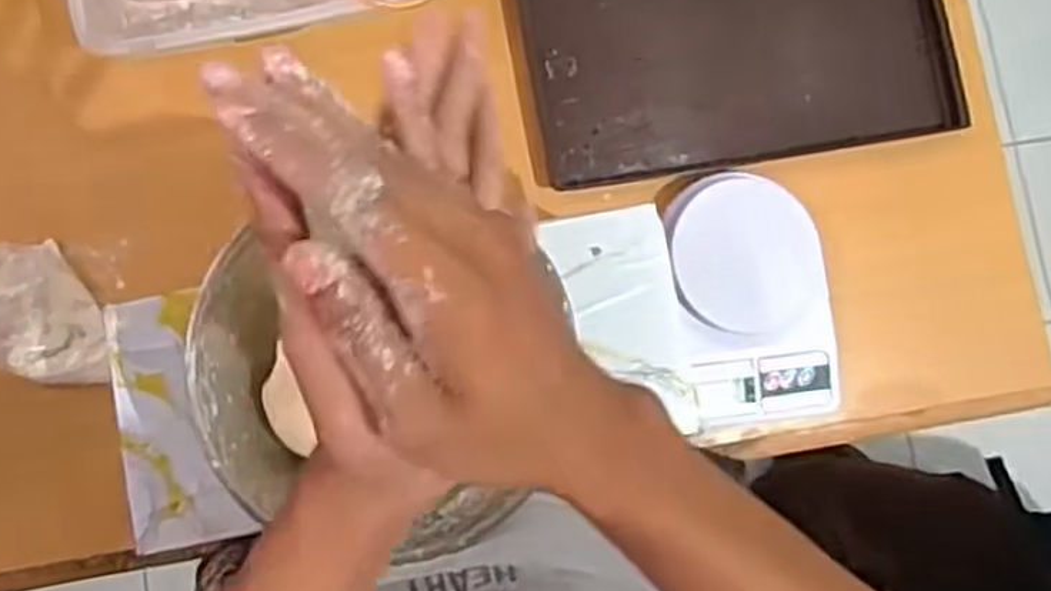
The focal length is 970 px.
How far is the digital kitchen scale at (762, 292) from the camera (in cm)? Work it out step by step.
Endpoints: (728, 172), (773, 430)
Physical size ~ 21.2 cm
Size in the image = sqrt((773 - 728)**2 + (430 - 172)**2) = 262 px
Depth = focal length * physical size / size in the image = 970 * 21.2 / 262 = 78.5 cm
